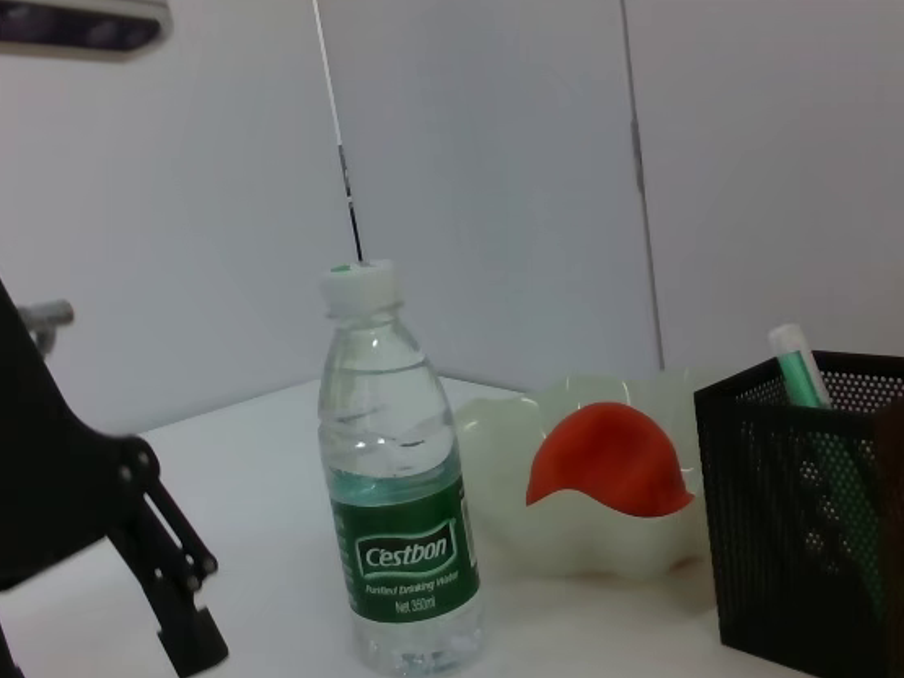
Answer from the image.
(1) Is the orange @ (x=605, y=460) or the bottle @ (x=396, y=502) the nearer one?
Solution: Comparing the orange @ (x=605, y=460) and the bottle @ (x=396, y=502), the smaller distance from the camera belongs to the bottle.
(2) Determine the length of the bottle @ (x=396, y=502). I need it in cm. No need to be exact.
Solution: In the real world, the longest dimension of the bottle @ (x=396, y=502) is about 18 centimetres.
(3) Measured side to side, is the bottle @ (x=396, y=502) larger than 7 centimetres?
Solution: No.
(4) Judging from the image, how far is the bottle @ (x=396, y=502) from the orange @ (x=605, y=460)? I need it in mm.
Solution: The orange @ (x=605, y=460) lies at a distance from the bottle @ (x=396, y=502) of about 142 millimetres.
